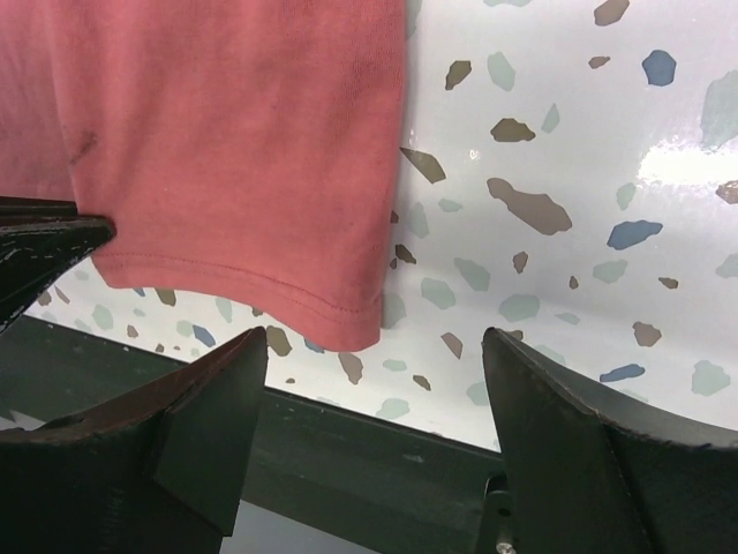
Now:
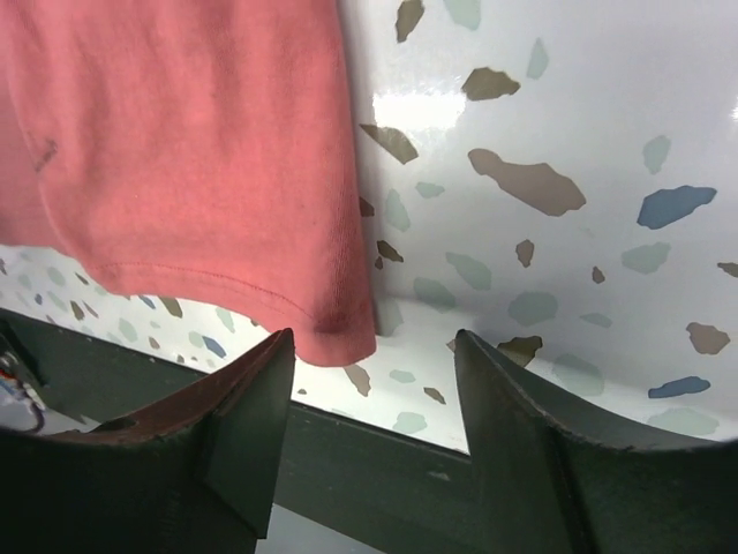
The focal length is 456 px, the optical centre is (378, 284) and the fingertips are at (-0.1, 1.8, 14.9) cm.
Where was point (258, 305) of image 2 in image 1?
[274, 296]
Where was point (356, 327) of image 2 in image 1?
[369, 318]
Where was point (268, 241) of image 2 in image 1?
[296, 239]
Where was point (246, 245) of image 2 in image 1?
[272, 241]
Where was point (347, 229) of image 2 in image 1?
[381, 231]
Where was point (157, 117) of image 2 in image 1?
[206, 120]
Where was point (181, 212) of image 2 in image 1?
[211, 208]
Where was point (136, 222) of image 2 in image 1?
[162, 213]
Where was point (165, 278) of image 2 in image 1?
[175, 270]
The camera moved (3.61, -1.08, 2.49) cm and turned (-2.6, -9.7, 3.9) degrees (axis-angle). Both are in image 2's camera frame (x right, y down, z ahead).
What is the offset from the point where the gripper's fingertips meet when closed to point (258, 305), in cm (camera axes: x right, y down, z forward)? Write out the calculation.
Same point in image 1: (274, 296)
Lens distortion: small
Corrected for the turn = (274, 296) rotated by (2.6, 9.7, -3.9) degrees = (353, 280)
Parallax in x = 353 - 258 = 95 px
Pixels from centre = 353 - 378 = -25 px
Depth = (focal length * move right - pixels from centre * move ahead) / parallax = (456 * 3.61 - (-25) * 2.49) / 95 = (1646.16 - (-62.25)) / 95 = 1708.41 / 95 = 18.0 cm
Right of the camera = (x - centre x) * depth / focal length = (258 - 378) * 18.0 / 456 = -4.7 cm
Down from the camera = (y - centre y) * depth / focal length = (305 - 284) * 18.0 / 456 = 0.8 cm
Offset = (right, down, depth) - fingertips = (-4.7, 0.8, 18.0) - (-0.1, 1.8, 14.9) = (-4.6, -1.0, 3.1) cm
Would closing now pinch that exact spot? no
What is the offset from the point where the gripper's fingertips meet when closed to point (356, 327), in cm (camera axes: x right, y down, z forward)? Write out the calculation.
Same point in image 1: (369, 318)
Lens distortion: small
Corrected for the turn = (369, 318) rotated by (2.6, 9.7, -3.9) degrees = (448, 295)
Parallax in x = 448 - 356 = 92 px
Pixels from centre = 448 - 378 = 70 px
Depth = (focal length * move right - pixels from centre * move ahead) / parallax = (456 * 3.61 - 70 * 2.49) / 92 = (1646.16 - 174.3) / 92 = 1471.86 / 92 = 16.0 cm
Right of the camera = (x - centre x) * depth / focal length = (356 - 378) * 16.0 / 456 = -0.8 cm
Down from the camera = (y - centre y) * depth / focal length = (327 - 284) * 16.0 / 456 = 1.5 cm
Offset = (right, down, depth) - fingertips = (-0.8, 1.5, 16.0) - (-0.1, 1.8, 14.9) = (-0.7, -0.3, 1.1) cm
Would closing now pinch that exact spot? maybe
